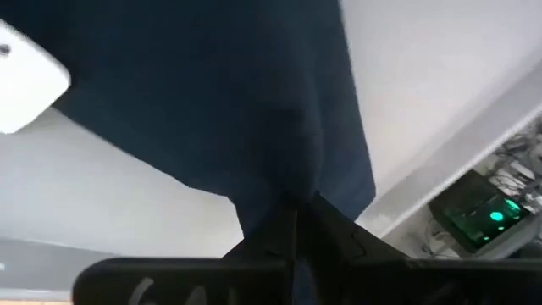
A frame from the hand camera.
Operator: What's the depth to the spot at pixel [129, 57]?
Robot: 9.4 centimetres.
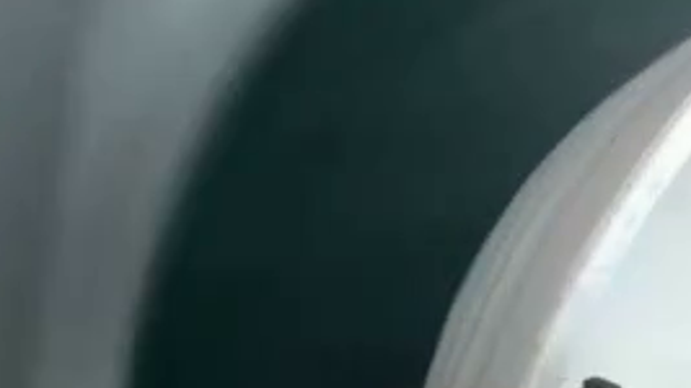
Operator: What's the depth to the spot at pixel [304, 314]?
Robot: 14.2 centimetres.
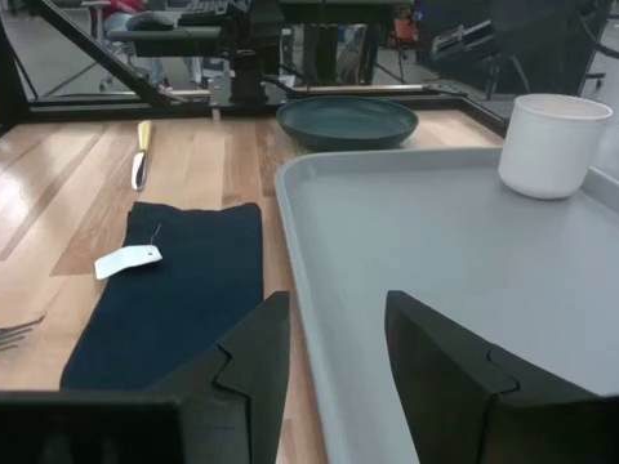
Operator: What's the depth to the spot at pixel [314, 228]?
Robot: 39.1 centimetres.
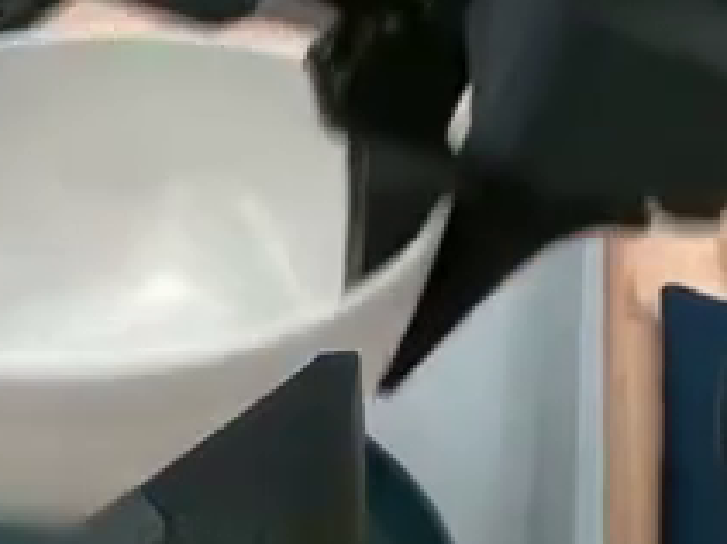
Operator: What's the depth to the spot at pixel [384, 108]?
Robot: 23.2 centimetres.
